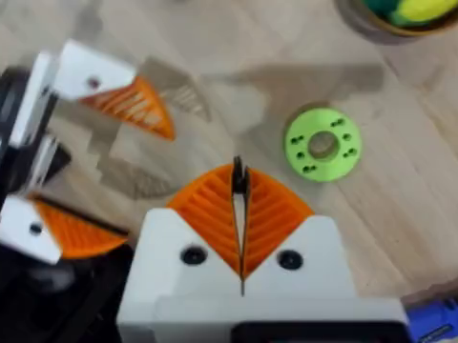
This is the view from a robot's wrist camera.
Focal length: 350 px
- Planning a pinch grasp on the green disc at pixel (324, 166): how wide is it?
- About 3.5 in, judging by the image.
